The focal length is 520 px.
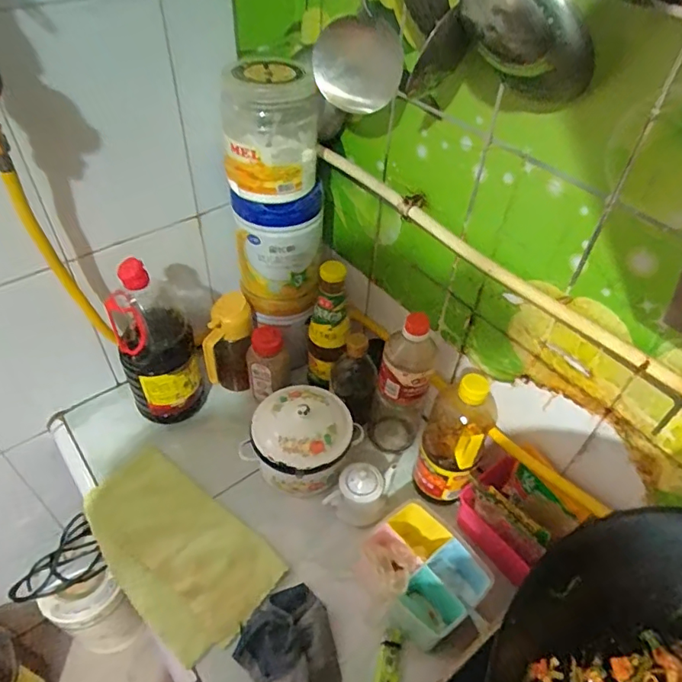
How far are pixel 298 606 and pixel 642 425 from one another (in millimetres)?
476

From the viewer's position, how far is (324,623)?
0.657m

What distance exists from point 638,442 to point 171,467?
2.058ft

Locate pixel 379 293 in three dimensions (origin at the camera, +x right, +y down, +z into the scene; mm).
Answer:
(69, -85, 937)

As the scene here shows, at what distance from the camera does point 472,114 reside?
1.921ft

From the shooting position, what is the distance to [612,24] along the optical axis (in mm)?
446

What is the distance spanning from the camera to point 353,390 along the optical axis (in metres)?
0.827

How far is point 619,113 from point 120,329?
73.3 centimetres

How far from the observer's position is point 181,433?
2.857 feet

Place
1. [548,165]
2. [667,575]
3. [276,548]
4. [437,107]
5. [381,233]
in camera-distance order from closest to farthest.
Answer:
[667,575], [548,165], [437,107], [276,548], [381,233]

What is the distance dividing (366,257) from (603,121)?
0.421 metres

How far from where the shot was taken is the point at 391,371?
73.1cm

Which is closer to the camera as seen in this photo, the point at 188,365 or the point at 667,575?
the point at 667,575

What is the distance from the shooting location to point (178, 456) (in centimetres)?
84.3

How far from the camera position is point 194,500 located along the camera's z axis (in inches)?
29.97

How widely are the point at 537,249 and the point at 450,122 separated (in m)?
0.183

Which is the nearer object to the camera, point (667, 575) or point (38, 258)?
point (667, 575)

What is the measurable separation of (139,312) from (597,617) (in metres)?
0.625

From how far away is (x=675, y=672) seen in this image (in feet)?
1.152

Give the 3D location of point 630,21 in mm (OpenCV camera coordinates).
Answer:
(238, -262, 430)

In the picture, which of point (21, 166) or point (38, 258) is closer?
point (21, 166)

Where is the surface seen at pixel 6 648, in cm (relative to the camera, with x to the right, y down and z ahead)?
(-61.4, 56.5, 96.0)

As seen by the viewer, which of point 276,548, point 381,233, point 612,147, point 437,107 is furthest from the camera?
point 381,233
